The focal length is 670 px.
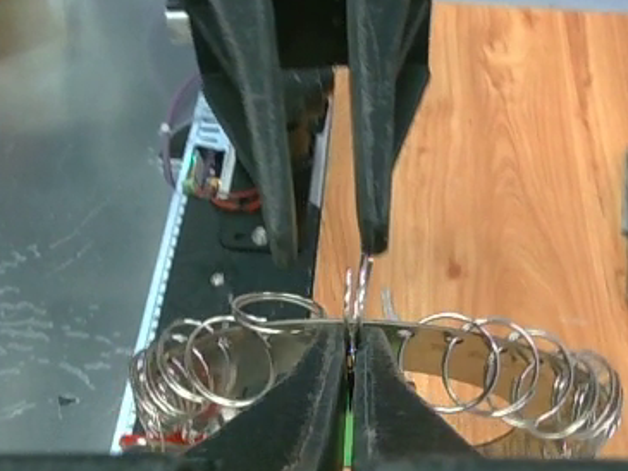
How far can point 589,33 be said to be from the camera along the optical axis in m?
0.70

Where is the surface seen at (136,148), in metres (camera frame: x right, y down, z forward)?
(-0.161, -0.079, 0.636)

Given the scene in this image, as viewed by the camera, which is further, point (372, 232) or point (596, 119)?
point (596, 119)

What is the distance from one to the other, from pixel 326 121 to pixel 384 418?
1.867 feet

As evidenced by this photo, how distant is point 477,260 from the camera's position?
556mm

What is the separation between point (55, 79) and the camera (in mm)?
689

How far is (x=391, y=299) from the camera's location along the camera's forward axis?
54.0 centimetres

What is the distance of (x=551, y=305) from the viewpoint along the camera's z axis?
53.0 cm

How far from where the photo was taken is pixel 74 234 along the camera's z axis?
0.59m

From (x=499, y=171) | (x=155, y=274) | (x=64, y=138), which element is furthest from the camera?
(x=64, y=138)

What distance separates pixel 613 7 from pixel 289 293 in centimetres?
55.0

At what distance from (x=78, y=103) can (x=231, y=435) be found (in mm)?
639

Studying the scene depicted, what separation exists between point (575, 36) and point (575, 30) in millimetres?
11

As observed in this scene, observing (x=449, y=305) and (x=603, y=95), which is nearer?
(x=449, y=305)

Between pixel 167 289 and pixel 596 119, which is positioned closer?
pixel 167 289

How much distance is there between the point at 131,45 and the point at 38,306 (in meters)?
0.30

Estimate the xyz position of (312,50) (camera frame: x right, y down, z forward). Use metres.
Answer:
(0.000, -0.055, 0.204)

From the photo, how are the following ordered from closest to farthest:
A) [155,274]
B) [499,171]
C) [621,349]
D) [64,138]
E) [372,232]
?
[372,232]
[621,349]
[155,274]
[499,171]
[64,138]

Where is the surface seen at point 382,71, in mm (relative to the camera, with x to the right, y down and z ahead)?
(15, -36, 147)

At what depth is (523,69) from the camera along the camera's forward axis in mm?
677

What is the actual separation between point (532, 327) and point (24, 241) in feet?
1.39

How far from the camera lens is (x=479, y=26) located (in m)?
0.72

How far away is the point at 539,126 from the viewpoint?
0.64 metres
